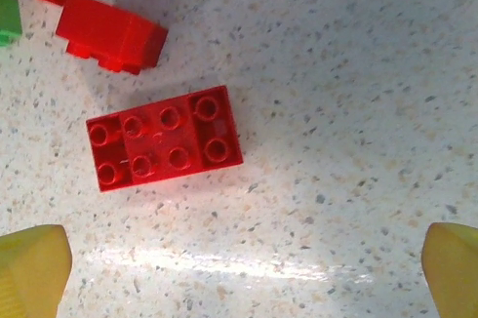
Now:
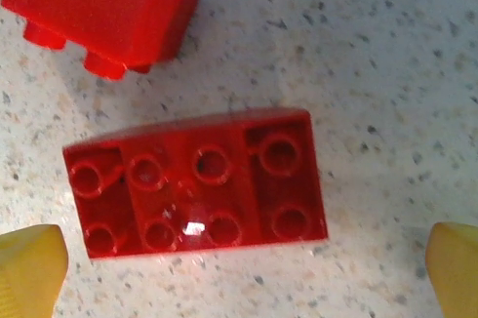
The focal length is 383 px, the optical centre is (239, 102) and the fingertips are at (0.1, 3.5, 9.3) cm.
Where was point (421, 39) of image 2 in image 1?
[299, 43]
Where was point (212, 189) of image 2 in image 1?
[170, 133]
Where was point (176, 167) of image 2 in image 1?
[150, 123]
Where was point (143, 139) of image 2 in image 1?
[132, 110]
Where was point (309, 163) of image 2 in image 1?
[226, 112]
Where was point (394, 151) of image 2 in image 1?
[292, 115]
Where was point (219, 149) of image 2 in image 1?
[174, 108]
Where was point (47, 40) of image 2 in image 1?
[78, 52]
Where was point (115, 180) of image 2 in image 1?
[117, 139]
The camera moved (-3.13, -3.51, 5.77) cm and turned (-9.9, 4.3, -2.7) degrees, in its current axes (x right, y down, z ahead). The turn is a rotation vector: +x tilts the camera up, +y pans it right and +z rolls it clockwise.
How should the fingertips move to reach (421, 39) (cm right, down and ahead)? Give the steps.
Same point in image 1: (299, 43)
Lens distortion: small
Without the rotation = (299, 43) rotated by (9.9, -4.3, 2.7) degrees = (276, -24)
Parallax in x = 276 - 421 = -145 px
Pixels from centre = 276 - 239 = 37 px
Depth = (focal length * move right - pixels from centre * move ahead) / parallax = (383 * (-3.13) - 37 * 5.77) / (-145) = (-1198.79 - 213.49) / (-145) = -1412.28 / (-145) = 9.7 cm
Right of the camera = (x - centre x) * depth / focal length = (421 - 239) * 9.7 / 383 = 4.6 cm
Down from the camera = (y - centre y) * depth / focal length = (39 - 102) * 9.7 / 383 = -1.6 cm
From the fingertips = (right, down, depth) - fingertips = (4.6, -1.6, 9.7) - (0.1, 3.5, 9.3) = (4.5, -5.1, 0.4) cm
Between the fingers? no
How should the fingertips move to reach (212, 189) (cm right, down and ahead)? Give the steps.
Same point in image 1: (170, 133)
Lens distortion: small
Without the rotation = (170, 133) rotated by (9.9, -4.3, 2.7) degrees = (140, 63)
Parallax in y = 63 - 189 = -126 px
Pixels from centre = 63 - 102 = -39 px
Depth = (focal length * move down - pixels from centre * move ahead) / parallax = (383 * (-3.51) - (-39) * 5.77) / (-126) = (-1344.33 - (-225.03)) / (-126) = -1119.3 / (-126) = 8.9 cm
Right of the camera = (x - centre x) * depth / focal length = (212 - 239) * 8.9 / 383 = -0.6 cm
Down from the camera = (y - centre y) * depth / focal length = (189 - 102) * 8.9 / 383 = 2.0 cm
From the fingertips = (right, down, depth) - fingertips = (-0.6, 2.0, 8.9) - (0.1, 3.5, 9.3) = (-0.7, -1.5, -0.4) cm
Between the fingers? maybe
